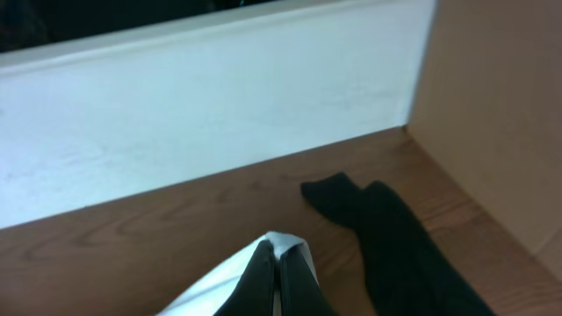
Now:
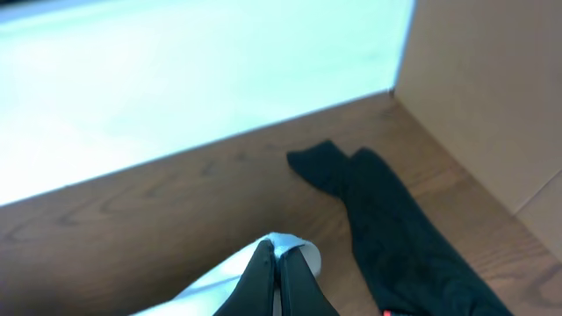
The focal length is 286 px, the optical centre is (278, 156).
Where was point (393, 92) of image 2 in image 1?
[406, 128]
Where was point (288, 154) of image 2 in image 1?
[302, 184]
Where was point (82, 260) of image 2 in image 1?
[95, 280]
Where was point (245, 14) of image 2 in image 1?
[267, 53]
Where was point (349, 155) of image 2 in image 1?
[361, 188]
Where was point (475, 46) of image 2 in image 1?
[485, 86]
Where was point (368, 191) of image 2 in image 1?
[381, 224]
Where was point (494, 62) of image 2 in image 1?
[504, 102]
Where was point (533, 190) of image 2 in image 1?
[553, 229]
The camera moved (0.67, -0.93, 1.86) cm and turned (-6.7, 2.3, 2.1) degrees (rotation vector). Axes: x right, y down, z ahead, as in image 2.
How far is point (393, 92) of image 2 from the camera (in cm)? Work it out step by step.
Same point in image 1: (406, 128)
Lens distortion: small
With the camera's turn undone = (406, 128) rotated by (6.7, -2.3, -2.1) degrees = (393, 90)
Parallax in y = 90 - 92 = -2 px, too small to triangulate
Depth: about 78.9 cm
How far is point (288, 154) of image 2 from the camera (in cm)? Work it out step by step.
Same point in image 1: (302, 184)
Lens distortion: small
With the camera's turn undone = (302, 184) rotated by (6.7, -2.3, -2.1) degrees = (291, 150)
Parallax in y = 150 - 154 = -4 px, too small to triangulate
Depth: about 68.8 cm
